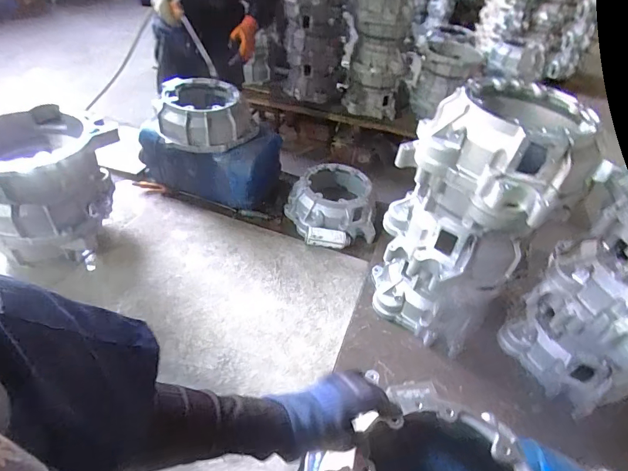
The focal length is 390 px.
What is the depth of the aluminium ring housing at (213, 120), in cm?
131.1
